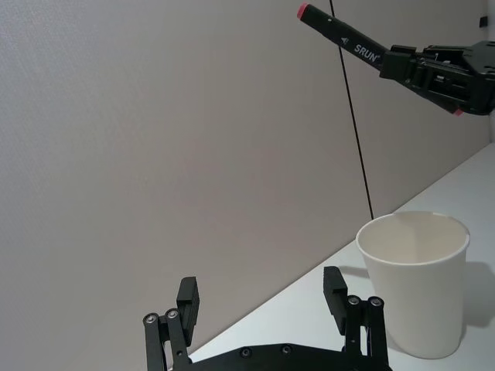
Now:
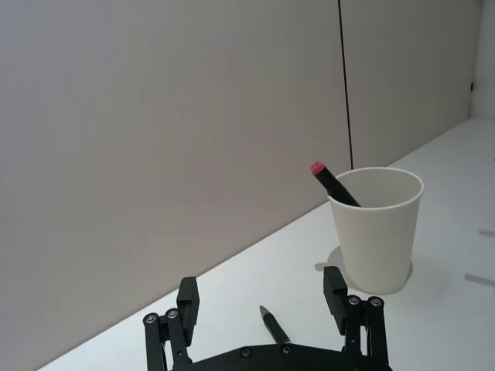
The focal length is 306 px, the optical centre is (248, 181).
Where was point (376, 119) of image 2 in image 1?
[395, 154]
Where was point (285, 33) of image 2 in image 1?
[293, 80]
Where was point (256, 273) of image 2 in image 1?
[284, 337]
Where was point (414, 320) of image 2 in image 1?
out of view
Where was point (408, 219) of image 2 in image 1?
[454, 274]
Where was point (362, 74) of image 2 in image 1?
[375, 111]
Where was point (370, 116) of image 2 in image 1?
[389, 152]
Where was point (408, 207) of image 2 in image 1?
[453, 260]
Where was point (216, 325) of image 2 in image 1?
out of view
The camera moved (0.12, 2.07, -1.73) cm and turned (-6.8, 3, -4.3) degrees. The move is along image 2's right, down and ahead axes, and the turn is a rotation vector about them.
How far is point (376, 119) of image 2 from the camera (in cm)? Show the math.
In image 1: (395, 154)
Lens distortion: small
Without the rotation = (395, 154) rotated by (6.8, -3, 4.3) degrees = (381, 128)
Shift in y = 128 - 119 = 9 px, too small to triangulate
Depth ≈ 52.8 cm
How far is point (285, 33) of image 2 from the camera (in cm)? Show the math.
In image 1: (293, 80)
Lens distortion: small
Without the rotation = (293, 80) rotated by (6.8, -3, 4.3) degrees = (288, 42)
Shift in y = 42 - 33 = 9 px, too small to triangulate
Depth ≈ 39.1 cm
